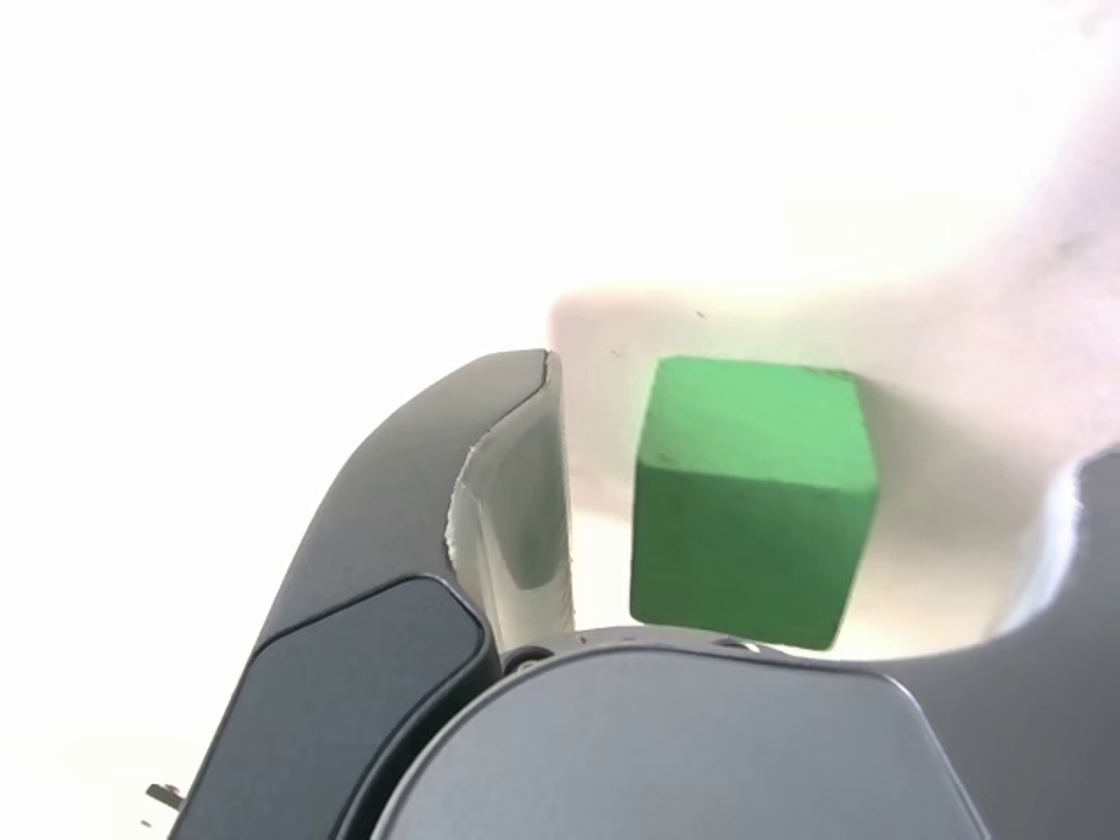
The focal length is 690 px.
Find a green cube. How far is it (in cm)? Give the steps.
Position in the image: (756, 489)
Edge pixels: (636, 486), (872, 516)
Apparent span = √((872 − 636)² + (516 − 486)²) = 238 px
True span ≈ 3.7 cm
Distance from the camera = focal length × true span / apparent span = 690 × 3.7 / 238 = 10.7 cm
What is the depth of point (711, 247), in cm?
13.3
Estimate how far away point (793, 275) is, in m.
0.13
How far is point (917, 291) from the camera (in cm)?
12.8
